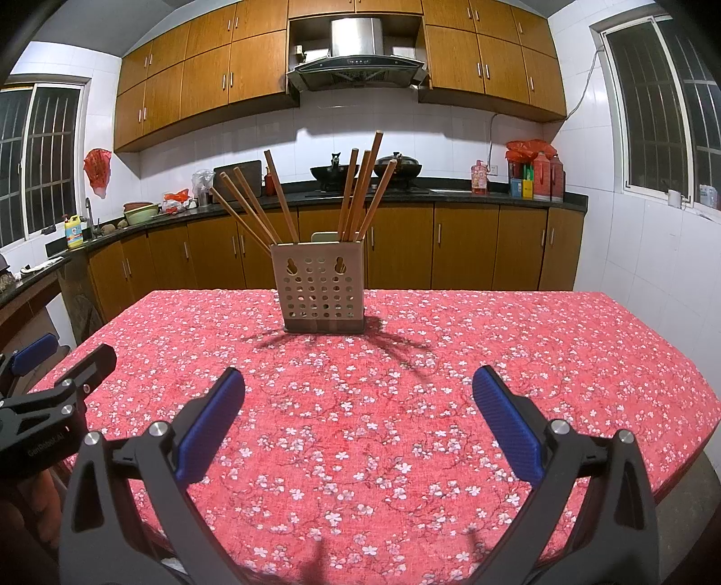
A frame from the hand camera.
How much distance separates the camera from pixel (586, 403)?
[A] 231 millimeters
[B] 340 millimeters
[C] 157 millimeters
A
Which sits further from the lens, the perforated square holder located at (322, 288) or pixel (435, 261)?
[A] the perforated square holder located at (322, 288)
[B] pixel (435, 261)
B
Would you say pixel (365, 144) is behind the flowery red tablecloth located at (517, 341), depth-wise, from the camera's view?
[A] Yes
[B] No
A
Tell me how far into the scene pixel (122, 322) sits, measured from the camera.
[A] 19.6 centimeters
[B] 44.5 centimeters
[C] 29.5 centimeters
B
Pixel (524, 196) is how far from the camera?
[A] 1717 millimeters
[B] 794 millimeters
A
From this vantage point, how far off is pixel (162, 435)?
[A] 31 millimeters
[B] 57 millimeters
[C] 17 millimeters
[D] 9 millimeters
B
